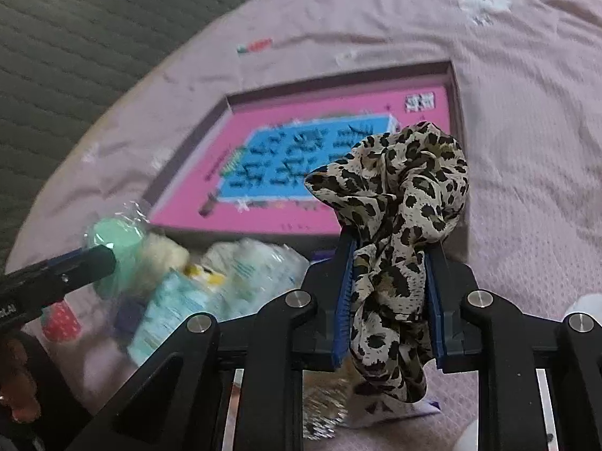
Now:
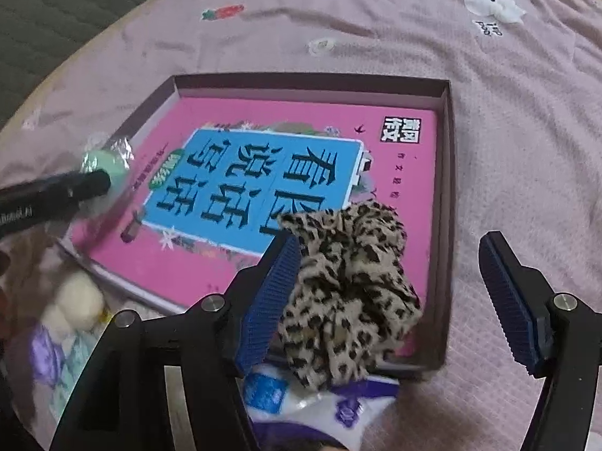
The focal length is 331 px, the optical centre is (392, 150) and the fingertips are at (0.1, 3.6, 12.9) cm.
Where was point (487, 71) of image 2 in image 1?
[482, 51]
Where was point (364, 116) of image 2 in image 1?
[389, 97]
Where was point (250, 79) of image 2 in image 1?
[293, 86]
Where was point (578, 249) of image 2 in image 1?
[572, 158]
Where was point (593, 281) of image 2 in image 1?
[591, 179]
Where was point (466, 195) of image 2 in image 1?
[475, 134]
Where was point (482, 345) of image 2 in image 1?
[504, 231]
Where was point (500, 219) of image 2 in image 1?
[504, 145]
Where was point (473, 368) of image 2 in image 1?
[499, 247]
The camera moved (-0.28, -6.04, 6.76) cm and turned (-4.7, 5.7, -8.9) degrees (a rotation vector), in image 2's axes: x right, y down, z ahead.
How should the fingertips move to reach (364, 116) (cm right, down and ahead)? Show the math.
In image 1: (389, 97)
Lens distortion: small
Without the rotation = (389, 97) rotated by (4.7, -5.7, 8.9) degrees = (366, 66)
Shift in y = 66 − 116 = -50 px
Pixels from centre = 66 − 150 = -84 px
Depth = (focal length × move down − pixels from centre × move ahead) / shift = (331 × (-6.04) − (-84) × 6.76) / (-50) = (-1999.24 − (-567.84)) / (-50) = -1431.4 / (-50) = 28.6 cm
Right of the camera = (x − centre x) × depth / focal length = (364 − 392) × 28.6 / 331 = -2.4 cm
Down from the camera = (y − centre y) × depth / focal length = (116 − 150) × 28.6 / 331 = -2.9 cm
Offset = (right, down, depth) − fingertips = (-2.4, -2.9, 28.6) − (0.1, 3.6, 12.9) = (-2.5, -6.5, 15.7) cm
Between the fingers? no
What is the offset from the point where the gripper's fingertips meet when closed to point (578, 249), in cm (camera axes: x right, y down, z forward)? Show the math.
In image 1: (572, 158)
Lens distortion: too large to triangulate
Depth by eye ≈ 19.2 cm
Right of the camera ≈ 12.6 cm
Down from the camera ≈ 6.7 cm
Offset = (right, down, depth) − fingertips = (12.6, 6.7, 19.2) − (0.1, 3.6, 12.9) = (12.5, 3.1, 6.3) cm
Between the fingers? no
